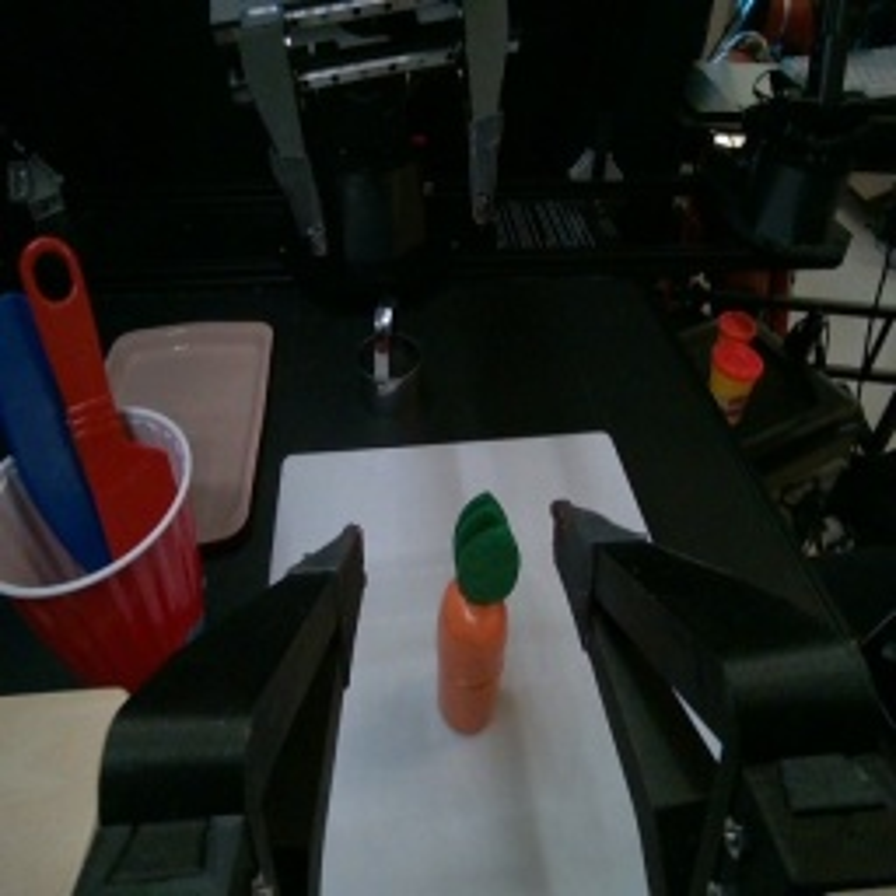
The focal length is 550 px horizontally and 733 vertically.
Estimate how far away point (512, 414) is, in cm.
47.8
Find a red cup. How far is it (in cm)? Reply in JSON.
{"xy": [117, 624], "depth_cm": 25.5}
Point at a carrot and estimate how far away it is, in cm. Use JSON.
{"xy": [488, 554], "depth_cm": 23.5}
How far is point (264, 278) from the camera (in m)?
0.582
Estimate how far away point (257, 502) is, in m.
0.406
